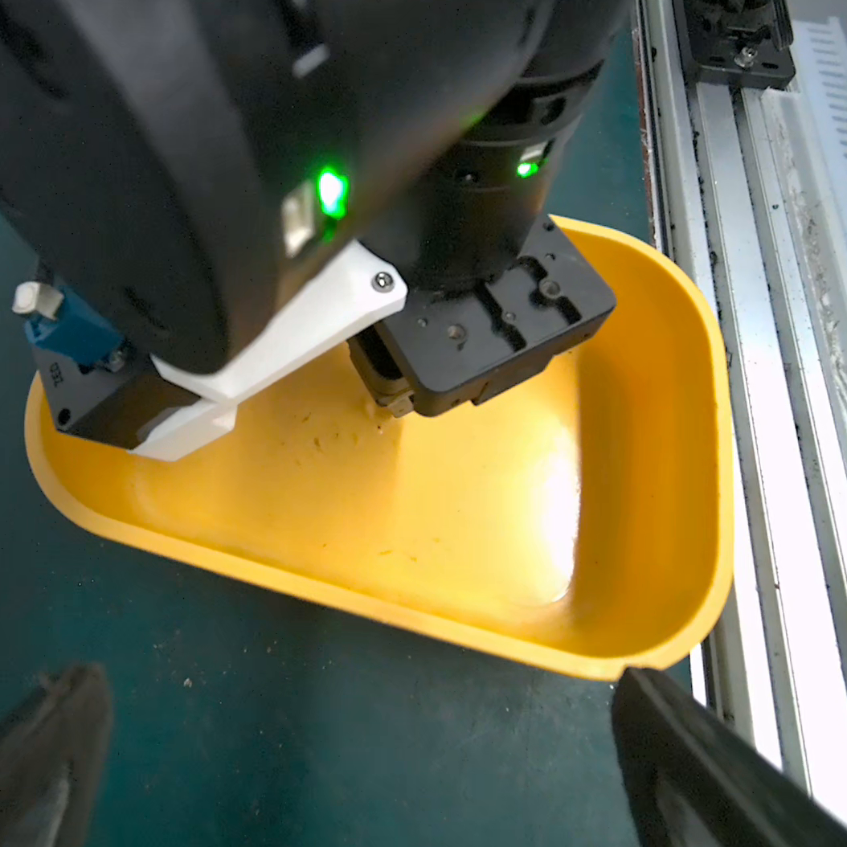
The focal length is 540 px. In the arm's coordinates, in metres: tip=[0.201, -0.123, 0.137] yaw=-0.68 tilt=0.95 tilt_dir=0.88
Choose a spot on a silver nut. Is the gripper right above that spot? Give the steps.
Silver nut: pixel (39, 298)
Where the gripper would land: (359, 695)
Error right in the picture ≈ -0.069 m
Error up in the picture ≈ 0.071 m
Picture right, in the arm's axes = (cos(yaw), sin(yaw)) = (cos(-0.68), sin(-0.68)) = (0.778, -0.629)
Picture up, in the arm's axes = (-sin(yaw), cos(yaw)) = (0.629, 0.778)
Move = error right × picture right + error up × picture up = -0.069 × (0.778, -0.629) + 0.071 × (0.629, 0.778) = (-0.009, 0.099) m
Goal = tip + move = (0.201, -0.123) + (-0.009, 0.099) = (0.192, -0.024) m
Distance to move = √((-0.009)² + 0.099²) = 0.099 m
Lined up (within 0.02 m)? 0.099 ≥ 0.02, so no
